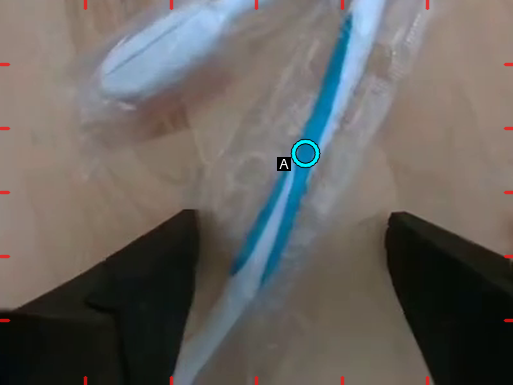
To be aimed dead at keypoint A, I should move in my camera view up.
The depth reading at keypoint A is 8 centimeters.
